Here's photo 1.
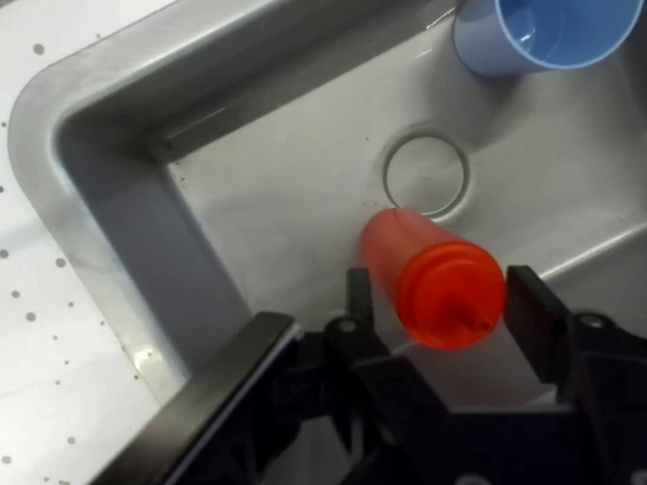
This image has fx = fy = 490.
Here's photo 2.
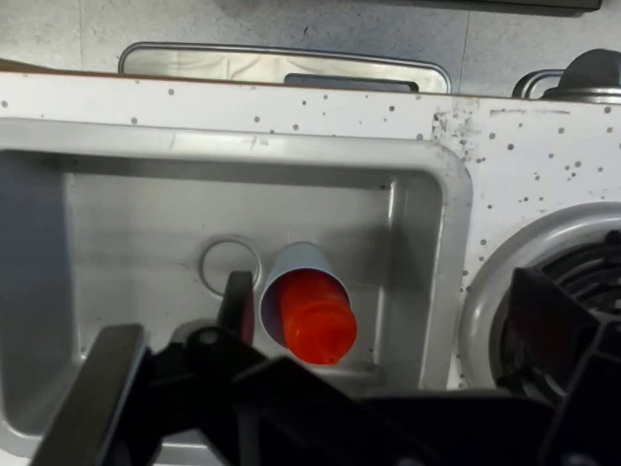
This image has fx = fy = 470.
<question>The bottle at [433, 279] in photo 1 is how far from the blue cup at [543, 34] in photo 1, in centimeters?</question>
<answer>13.8 cm</answer>
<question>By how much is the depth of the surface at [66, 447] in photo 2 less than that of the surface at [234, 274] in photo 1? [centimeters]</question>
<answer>16.1 cm</answer>
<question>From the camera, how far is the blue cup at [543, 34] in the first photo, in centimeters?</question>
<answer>20.8 cm</answer>
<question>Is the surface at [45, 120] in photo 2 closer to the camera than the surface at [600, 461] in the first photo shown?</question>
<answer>No</answer>
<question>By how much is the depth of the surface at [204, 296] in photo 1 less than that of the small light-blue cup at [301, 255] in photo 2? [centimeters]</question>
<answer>6.1 cm</answer>
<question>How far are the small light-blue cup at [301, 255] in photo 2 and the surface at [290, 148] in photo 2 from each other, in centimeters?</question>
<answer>7.0 cm</answer>
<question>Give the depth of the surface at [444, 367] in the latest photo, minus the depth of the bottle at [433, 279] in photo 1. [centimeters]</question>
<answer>11.3 cm</answer>
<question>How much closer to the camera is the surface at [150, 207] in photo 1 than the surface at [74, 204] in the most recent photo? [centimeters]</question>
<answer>10.0 cm</answer>
